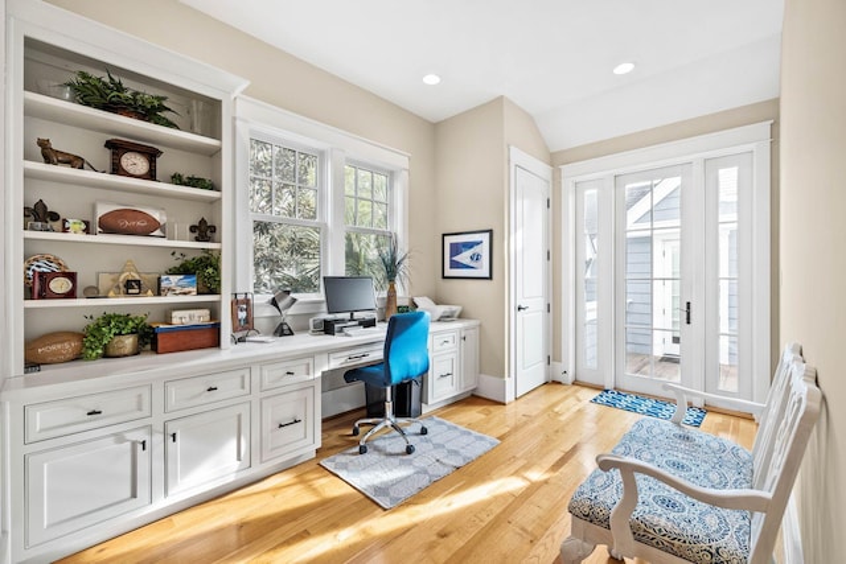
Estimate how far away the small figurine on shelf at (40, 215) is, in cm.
184.8
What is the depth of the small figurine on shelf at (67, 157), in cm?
184.8
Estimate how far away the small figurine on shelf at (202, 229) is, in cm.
235.9
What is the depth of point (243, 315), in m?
2.564
